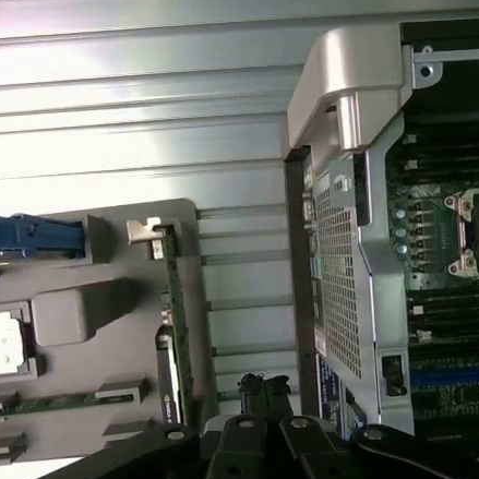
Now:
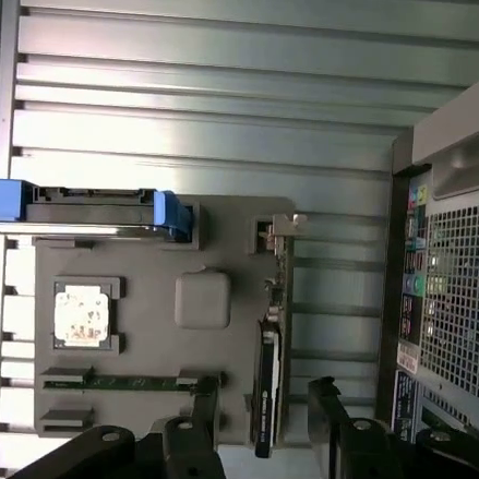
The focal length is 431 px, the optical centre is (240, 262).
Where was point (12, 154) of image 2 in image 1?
out of view
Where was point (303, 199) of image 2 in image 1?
[207, 196]
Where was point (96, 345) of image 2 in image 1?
[14, 370]
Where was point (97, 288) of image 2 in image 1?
[7, 314]
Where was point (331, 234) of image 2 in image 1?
[234, 228]
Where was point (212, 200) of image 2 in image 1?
[110, 211]
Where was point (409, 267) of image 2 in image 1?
[312, 251]
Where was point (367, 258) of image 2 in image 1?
[278, 246]
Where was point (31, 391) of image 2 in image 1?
out of view
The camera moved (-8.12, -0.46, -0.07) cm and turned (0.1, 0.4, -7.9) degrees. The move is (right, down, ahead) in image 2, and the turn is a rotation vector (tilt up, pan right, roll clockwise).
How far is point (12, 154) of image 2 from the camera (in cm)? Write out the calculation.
In image 1: out of view, so can't triangulate
Depth ≈ 37.0 cm
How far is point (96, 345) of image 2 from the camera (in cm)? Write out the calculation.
In image 1: (14, 370)
Lens distortion: small
Without the rotation = (14, 370) rotated by (-0.1, -0.4, 7.9) degrees = (-3, 339)
Shift in x = -3 - 96 = -99 px
Pixels from centre = -3 - 240 = -243 px
Depth = (focal length * move right - pixels from centre * move ahead) / shift = (431 * (-8.12) - (-243) * (-0.07)) / (-99) = (-3499.72 - 17.01) / (-99) = -3516.73 / (-99) = 35.5 cm
